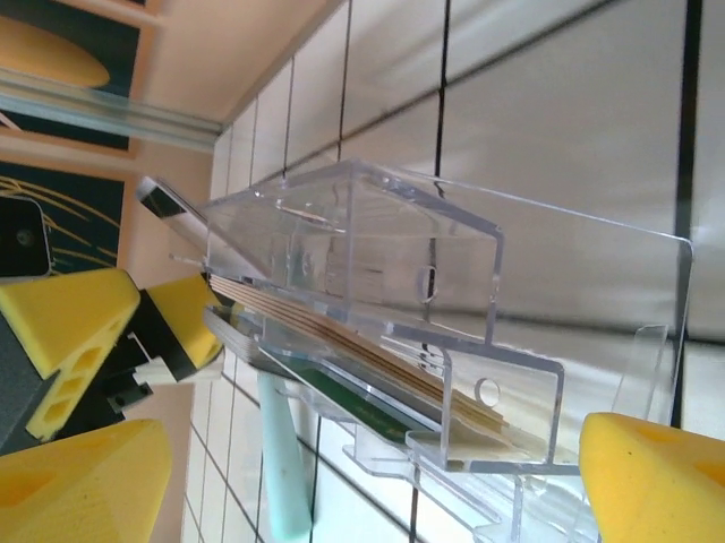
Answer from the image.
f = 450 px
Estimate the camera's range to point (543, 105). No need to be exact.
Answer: 15 cm.
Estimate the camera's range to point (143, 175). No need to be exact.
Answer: 66 cm.
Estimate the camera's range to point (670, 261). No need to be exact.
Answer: 11 cm.
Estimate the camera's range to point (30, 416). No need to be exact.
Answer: 15 cm.
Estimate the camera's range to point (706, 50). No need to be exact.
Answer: 11 cm.
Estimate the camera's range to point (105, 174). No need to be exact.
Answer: 64 cm.
